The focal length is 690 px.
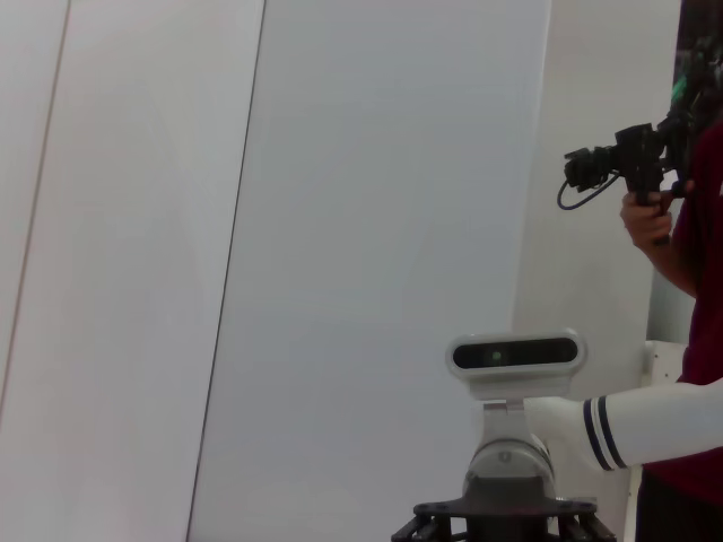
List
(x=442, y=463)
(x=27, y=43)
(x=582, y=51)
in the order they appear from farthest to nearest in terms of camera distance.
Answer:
(x=582, y=51)
(x=442, y=463)
(x=27, y=43)

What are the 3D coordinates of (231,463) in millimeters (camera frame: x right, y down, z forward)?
(-160, 247, 900)

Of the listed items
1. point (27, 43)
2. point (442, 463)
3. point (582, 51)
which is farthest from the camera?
point (582, 51)

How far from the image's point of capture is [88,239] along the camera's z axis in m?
0.643

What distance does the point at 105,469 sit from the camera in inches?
28.14

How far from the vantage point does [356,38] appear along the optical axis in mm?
922

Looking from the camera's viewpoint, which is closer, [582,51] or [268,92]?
[268,92]

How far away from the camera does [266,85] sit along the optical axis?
3.063 feet

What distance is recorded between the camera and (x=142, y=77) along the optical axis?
69.8 centimetres

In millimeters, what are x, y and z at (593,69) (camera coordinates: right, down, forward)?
(638, -546, 1849)

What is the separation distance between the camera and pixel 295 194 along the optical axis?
35.97 inches

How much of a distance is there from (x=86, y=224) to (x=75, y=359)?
127 mm

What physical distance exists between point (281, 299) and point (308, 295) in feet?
0.120

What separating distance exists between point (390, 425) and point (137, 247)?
1.251ft

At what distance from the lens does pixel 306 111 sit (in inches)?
36.31

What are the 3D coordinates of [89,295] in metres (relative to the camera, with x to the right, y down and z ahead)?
(-0.250, 0.020, 0.655)

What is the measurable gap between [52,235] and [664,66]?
171.2cm

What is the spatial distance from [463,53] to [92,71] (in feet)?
1.584

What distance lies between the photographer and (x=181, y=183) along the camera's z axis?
78.9 centimetres

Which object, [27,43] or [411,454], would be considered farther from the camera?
[411,454]

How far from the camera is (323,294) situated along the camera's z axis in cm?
89.6

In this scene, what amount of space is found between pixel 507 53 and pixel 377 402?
0.481 metres

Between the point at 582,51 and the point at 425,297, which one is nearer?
the point at 425,297
